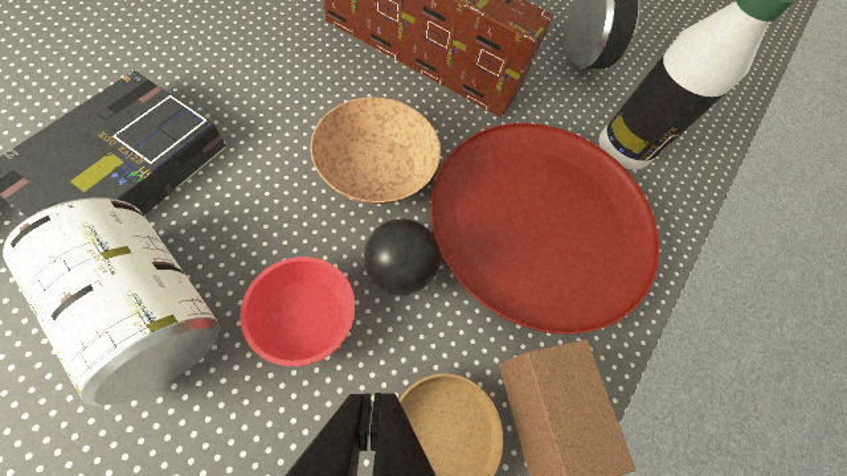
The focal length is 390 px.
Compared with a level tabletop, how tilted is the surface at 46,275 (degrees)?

20 deg

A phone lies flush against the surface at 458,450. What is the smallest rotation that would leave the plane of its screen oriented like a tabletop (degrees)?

0 deg

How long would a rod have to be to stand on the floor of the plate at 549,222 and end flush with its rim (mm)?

12 mm

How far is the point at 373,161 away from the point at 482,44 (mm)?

139 mm

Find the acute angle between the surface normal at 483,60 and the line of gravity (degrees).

90 deg

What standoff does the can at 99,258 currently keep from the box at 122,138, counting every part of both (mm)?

5 mm

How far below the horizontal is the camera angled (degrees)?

64 deg

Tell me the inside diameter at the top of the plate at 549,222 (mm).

198 mm

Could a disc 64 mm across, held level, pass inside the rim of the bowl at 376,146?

yes

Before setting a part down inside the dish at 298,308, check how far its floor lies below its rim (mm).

22 mm

